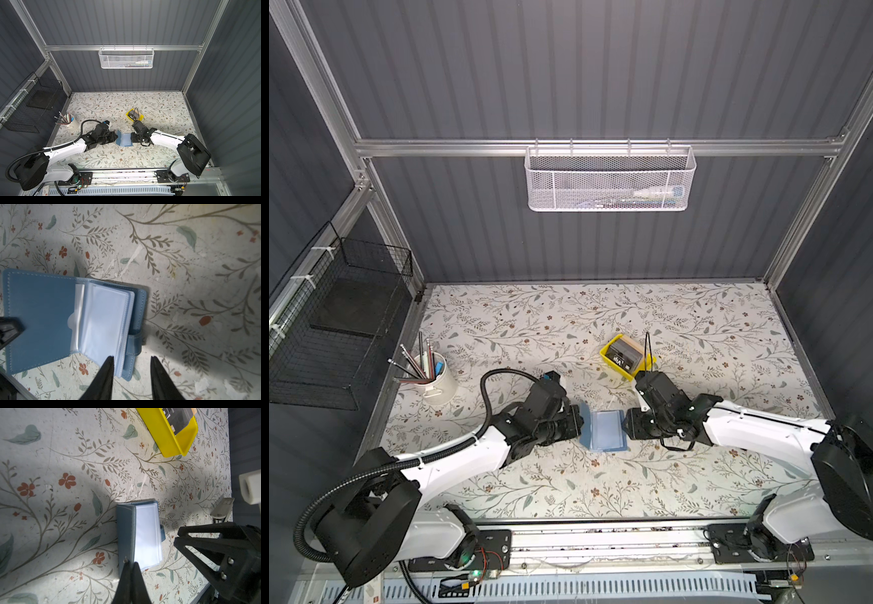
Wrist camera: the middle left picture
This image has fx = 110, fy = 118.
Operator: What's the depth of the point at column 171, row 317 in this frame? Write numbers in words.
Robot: Eleven centimetres
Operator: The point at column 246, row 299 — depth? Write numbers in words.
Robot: Nine centimetres
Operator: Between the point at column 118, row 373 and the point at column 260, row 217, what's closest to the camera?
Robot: The point at column 260, row 217
